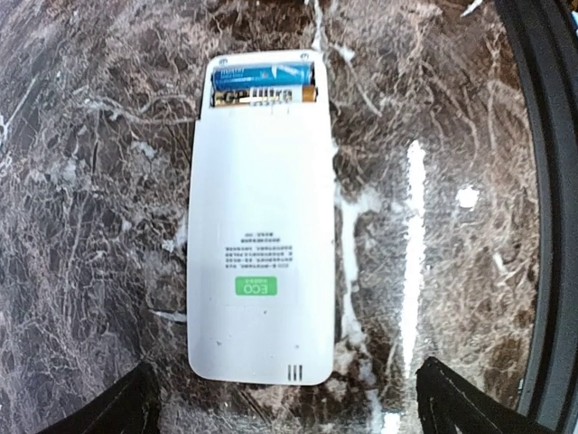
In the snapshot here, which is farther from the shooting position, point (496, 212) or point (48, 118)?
point (48, 118)

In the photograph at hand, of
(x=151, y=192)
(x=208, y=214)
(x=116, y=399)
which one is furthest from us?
(x=151, y=192)

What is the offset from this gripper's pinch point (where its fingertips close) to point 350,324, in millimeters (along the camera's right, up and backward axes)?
(26, 11, -27)

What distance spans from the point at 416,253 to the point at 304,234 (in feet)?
0.17

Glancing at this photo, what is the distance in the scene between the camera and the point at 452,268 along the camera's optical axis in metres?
0.12

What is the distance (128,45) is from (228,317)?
0.16m

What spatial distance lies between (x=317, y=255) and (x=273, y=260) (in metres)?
0.01

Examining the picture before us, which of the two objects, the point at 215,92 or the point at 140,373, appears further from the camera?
the point at 215,92

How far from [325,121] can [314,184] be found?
26 millimetres

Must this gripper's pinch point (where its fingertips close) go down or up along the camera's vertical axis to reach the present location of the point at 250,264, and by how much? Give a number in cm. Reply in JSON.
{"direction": "up", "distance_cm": 3.8}

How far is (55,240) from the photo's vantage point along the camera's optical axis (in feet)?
0.45

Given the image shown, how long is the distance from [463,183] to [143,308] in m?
0.15

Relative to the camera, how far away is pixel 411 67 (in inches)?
5.18

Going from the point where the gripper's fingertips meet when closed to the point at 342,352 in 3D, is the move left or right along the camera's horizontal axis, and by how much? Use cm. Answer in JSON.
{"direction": "right", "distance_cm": 2.3}

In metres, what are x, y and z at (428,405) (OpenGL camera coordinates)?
(0.049, -0.062, -0.082)

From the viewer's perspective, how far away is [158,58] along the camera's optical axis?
0.14 metres

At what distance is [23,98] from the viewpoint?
0.15 meters

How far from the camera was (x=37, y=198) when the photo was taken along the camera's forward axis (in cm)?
14.1

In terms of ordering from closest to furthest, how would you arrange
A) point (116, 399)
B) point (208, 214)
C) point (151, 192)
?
point (116, 399) < point (208, 214) < point (151, 192)

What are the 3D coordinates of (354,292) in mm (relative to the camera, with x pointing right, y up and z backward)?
(30, -30, -121)

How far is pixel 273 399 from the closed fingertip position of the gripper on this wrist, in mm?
34

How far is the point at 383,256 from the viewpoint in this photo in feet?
0.40

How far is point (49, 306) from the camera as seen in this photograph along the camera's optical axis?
132 mm

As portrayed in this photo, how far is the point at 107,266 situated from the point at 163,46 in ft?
0.40

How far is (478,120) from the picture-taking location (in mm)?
125

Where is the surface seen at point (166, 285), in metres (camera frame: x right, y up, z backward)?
(-0.050, -0.029, -0.128)

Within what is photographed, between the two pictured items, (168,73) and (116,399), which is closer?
(116,399)
